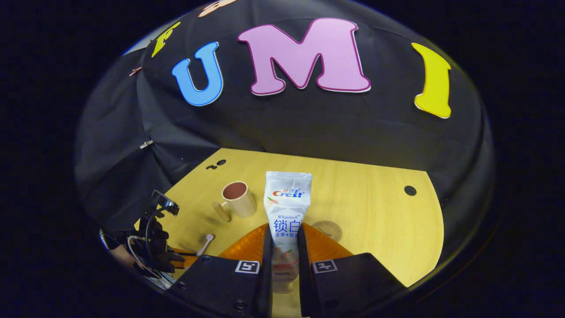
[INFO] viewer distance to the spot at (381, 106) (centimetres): 31.7
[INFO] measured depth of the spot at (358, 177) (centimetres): 46.7
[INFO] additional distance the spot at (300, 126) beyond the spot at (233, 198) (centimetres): 10.4
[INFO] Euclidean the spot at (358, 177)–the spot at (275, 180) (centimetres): 45.1
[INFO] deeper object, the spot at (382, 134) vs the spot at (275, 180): spot at (382, 134)
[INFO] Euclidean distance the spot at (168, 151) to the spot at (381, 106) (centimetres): 119.9
